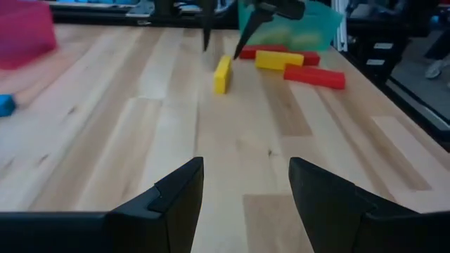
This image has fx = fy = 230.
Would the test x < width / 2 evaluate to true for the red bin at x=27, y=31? yes
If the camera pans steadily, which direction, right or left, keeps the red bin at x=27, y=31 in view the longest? left
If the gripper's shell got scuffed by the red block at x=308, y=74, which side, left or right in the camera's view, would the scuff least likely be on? left
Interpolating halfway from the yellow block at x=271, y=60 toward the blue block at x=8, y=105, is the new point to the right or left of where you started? left
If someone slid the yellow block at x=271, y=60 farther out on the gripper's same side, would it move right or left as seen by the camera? right
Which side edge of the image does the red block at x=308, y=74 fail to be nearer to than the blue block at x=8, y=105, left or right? left
